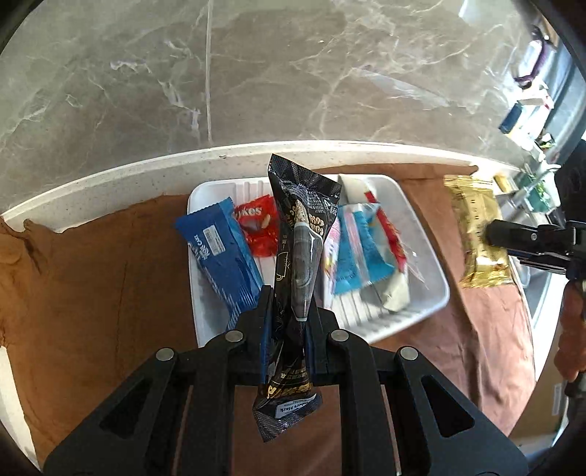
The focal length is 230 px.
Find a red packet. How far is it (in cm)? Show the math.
Position in the image: (258, 229)
Edge pixels: (251, 200), (272, 256)
Size in the image = √((272 − 251)² + (256 − 200)²) = 60 px
Actual size ≈ 5.4 cm
Depth = focal length × actual size / size in the image = 230 × 5.4 / 60 = 20.7 cm
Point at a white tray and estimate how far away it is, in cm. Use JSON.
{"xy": [429, 264], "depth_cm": 24.6}
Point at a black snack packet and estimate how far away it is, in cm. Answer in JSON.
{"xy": [299, 234], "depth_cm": 9.7}
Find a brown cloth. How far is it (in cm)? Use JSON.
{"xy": [110, 278], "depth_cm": 18.5}
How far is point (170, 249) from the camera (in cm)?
21.7
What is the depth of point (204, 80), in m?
0.15
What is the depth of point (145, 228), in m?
0.22
